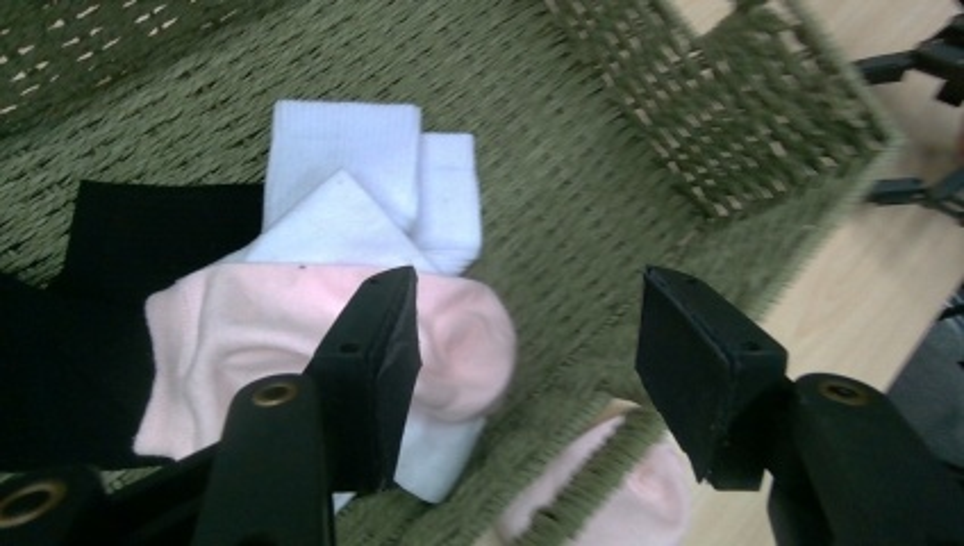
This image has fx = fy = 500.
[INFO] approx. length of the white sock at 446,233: 73 millimeters.
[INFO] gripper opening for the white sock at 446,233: 31 millimeters.
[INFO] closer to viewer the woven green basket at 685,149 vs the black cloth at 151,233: The black cloth.
